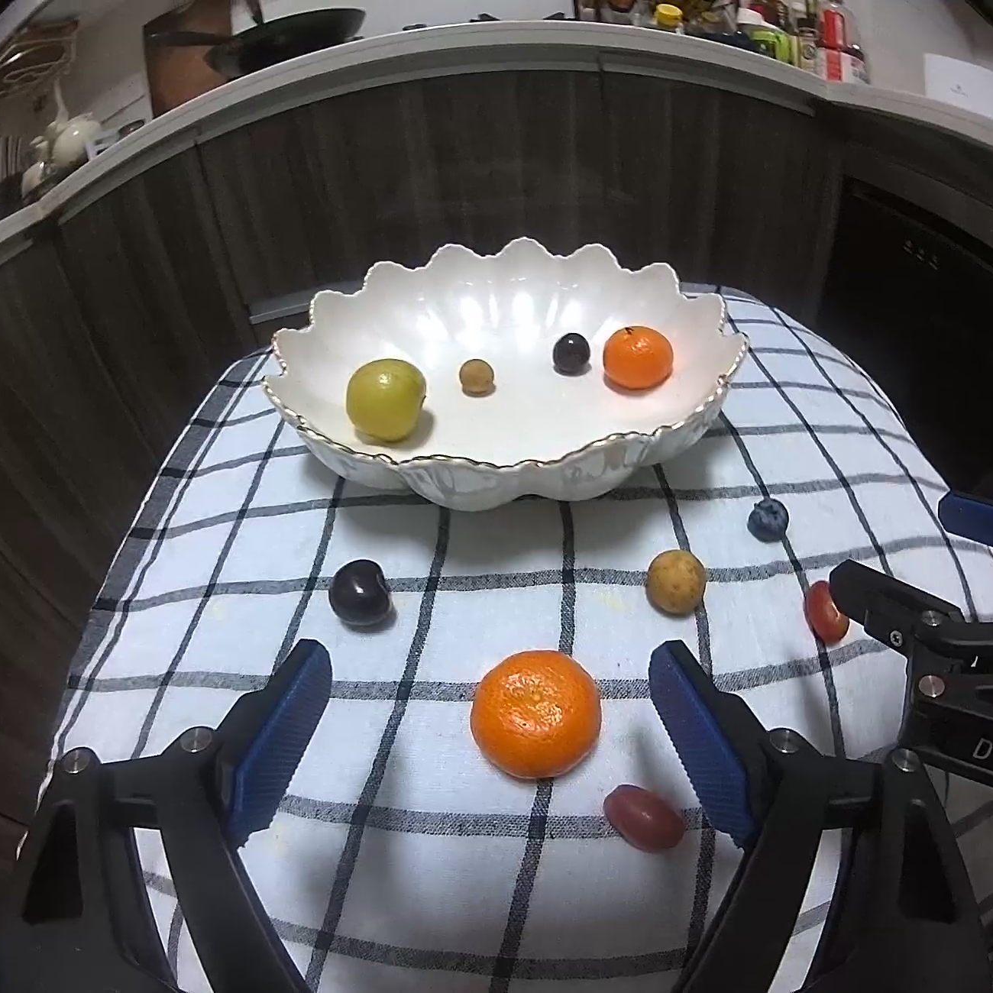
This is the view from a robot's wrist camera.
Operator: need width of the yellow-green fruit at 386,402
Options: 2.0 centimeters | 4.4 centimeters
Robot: 4.4 centimeters
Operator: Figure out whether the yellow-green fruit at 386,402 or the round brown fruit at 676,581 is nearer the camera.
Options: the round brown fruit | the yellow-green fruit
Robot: the round brown fruit
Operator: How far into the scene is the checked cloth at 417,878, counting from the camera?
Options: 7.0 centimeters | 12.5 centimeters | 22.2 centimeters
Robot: 12.5 centimeters
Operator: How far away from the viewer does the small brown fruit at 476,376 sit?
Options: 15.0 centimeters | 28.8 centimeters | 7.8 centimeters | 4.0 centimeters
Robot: 28.8 centimeters
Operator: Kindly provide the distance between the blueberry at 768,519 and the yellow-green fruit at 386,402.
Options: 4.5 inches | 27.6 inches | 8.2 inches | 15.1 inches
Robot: 8.2 inches
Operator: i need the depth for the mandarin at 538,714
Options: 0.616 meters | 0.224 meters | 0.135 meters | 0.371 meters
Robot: 0.135 meters
